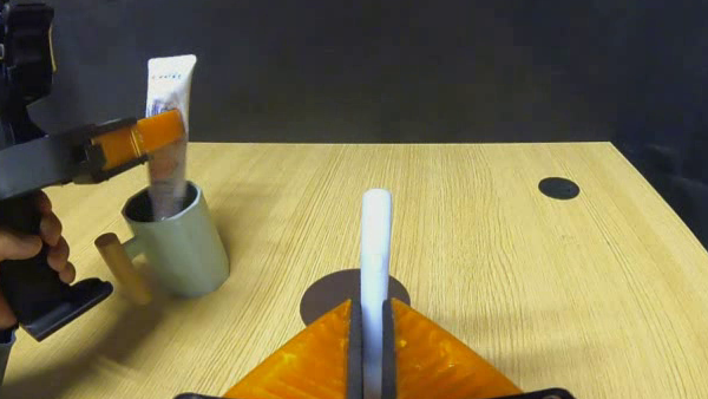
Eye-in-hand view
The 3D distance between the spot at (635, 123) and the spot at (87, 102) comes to 974 mm.
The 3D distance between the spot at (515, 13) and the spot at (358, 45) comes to 198 mm.
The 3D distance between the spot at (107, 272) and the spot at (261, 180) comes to 234 mm.
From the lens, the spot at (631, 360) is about 189 mm away.
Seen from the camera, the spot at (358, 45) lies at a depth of 433 mm.
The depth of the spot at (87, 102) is 620 mm.
